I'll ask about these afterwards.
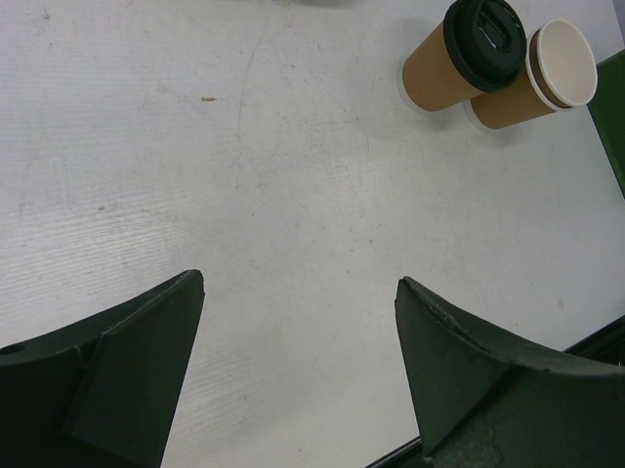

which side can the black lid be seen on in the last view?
Right.
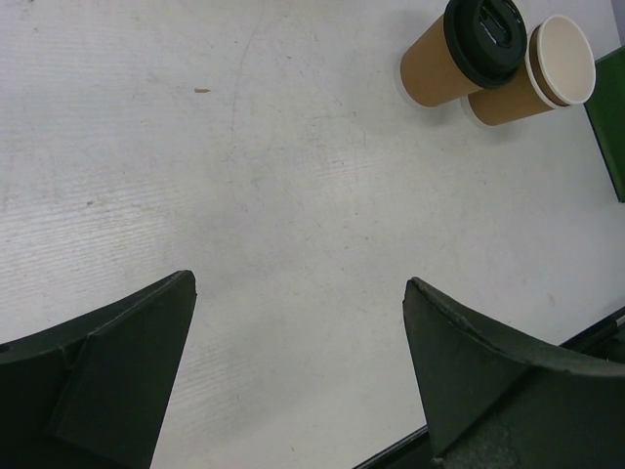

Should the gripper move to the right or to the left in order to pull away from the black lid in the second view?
Left.
